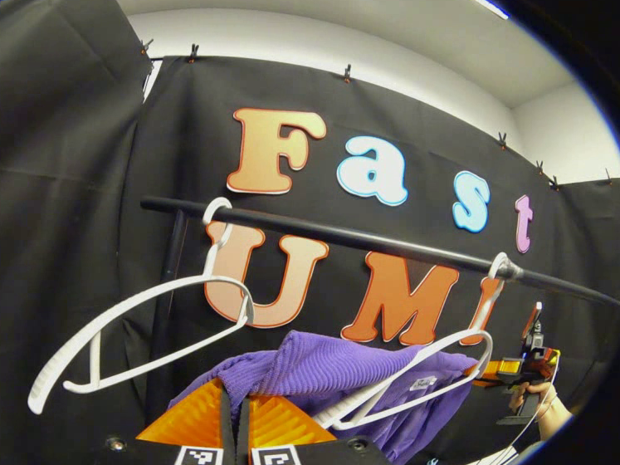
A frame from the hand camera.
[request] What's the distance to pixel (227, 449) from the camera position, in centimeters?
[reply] about 5.9cm
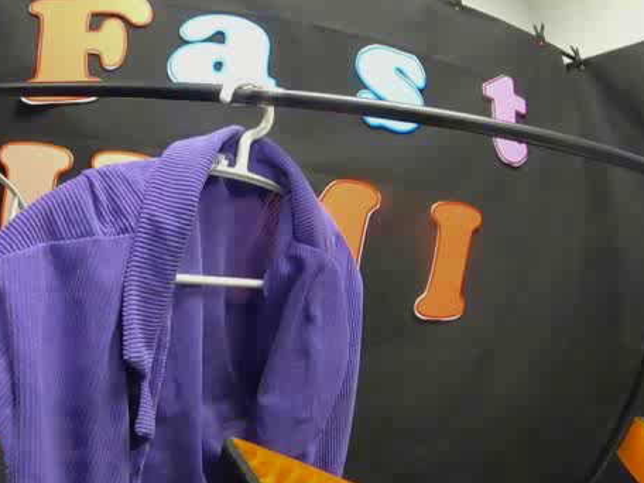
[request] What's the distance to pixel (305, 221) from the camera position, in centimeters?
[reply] about 38.7cm
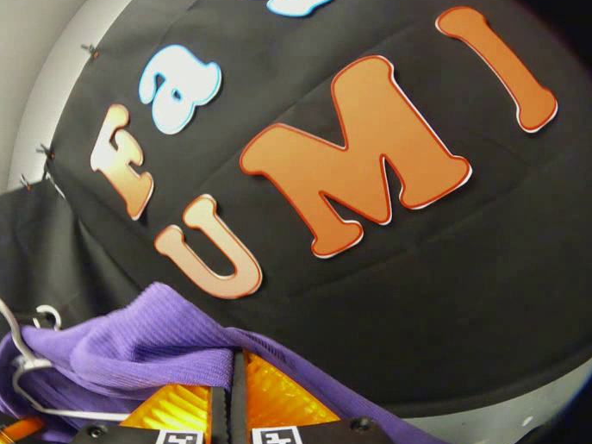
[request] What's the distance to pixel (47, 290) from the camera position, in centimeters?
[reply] about 72.2cm
